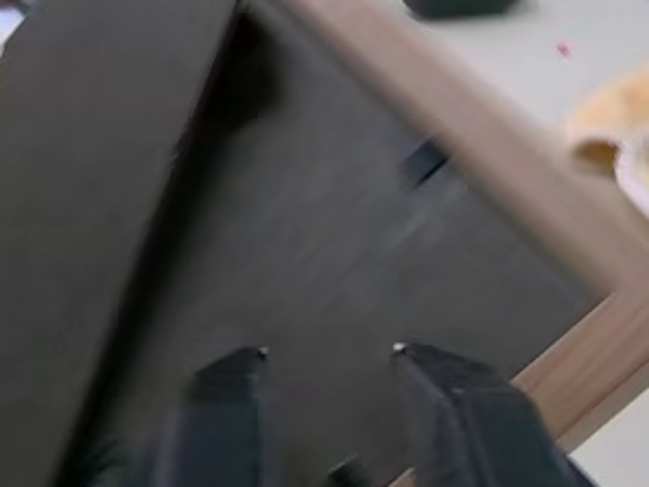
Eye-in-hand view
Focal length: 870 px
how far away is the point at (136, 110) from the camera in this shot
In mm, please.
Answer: It's roughly 140mm from the lens.
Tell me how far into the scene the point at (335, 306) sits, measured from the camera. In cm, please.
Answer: Looks like 12.7cm.
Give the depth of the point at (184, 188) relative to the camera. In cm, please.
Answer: 13.9cm.
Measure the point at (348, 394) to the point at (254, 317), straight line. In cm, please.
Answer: The distance is about 2.1cm.
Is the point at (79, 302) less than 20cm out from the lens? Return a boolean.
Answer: true
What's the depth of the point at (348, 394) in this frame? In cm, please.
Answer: Close to 11.9cm.
